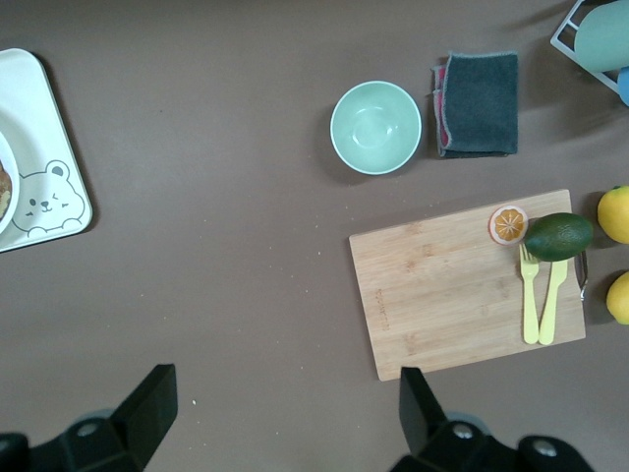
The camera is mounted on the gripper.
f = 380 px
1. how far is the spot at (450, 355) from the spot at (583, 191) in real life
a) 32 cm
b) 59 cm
a
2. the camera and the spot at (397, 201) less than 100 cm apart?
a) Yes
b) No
a
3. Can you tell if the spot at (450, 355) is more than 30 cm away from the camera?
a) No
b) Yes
b
